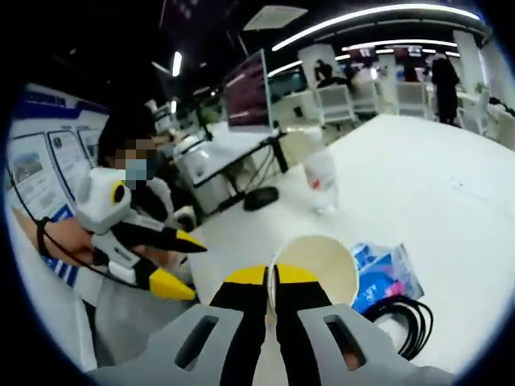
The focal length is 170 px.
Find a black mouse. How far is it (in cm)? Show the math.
Location: (260, 197)
Endpoints: (243, 205), (277, 189)
Span in pixels = sqrt((277 - 243)^2 + (205 - 189)^2) = 38 px
Physical span: about 9.8 cm
Depth = focal length * physical span / span in pixels = 170 * 9.8 / 38 = 43.8 cm
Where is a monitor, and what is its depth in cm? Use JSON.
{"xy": [245, 86], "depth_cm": 46.6}
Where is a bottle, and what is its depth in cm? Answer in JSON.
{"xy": [319, 165], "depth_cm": 28.4}
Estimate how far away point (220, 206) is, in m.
1.87
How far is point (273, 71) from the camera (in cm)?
378.2
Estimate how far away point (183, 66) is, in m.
2.98
